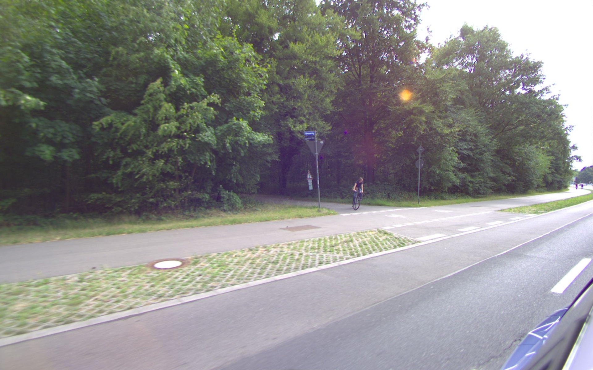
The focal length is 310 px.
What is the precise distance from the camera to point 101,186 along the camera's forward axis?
38.6 ft

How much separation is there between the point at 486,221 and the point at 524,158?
33887 millimetres

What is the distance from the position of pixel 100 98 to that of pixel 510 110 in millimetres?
38852

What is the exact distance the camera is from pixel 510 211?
1591 centimetres

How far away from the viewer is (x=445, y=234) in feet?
30.1

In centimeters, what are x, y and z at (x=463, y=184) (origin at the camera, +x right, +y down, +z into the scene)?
(1520, 26, 2725)

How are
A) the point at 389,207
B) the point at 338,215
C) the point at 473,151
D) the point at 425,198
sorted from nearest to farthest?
the point at 338,215, the point at 389,207, the point at 425,198, the point at 473,151

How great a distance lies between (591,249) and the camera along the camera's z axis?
6.94m

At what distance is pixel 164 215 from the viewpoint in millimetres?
10542

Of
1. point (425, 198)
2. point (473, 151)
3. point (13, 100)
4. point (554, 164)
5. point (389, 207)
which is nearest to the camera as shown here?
point (13, 100)

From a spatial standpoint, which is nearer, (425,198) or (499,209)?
(499,209)

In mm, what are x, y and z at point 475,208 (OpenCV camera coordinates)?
(10122, 1464, 16927)

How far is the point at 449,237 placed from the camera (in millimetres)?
8593

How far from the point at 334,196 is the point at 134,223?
52.4 ft

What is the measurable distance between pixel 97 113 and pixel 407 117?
59.4ft

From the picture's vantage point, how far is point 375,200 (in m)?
19.9

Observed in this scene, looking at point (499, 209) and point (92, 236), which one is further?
point (499, 209)

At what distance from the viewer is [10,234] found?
768 cm

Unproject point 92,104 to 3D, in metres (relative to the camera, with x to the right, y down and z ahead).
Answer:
(-6.10, -2.27, 9.37)

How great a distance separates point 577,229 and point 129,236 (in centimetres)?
1360

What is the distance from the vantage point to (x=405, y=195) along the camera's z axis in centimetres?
2221

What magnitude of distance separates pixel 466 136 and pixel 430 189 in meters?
6.34

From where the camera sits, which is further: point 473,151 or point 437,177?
point 473,151
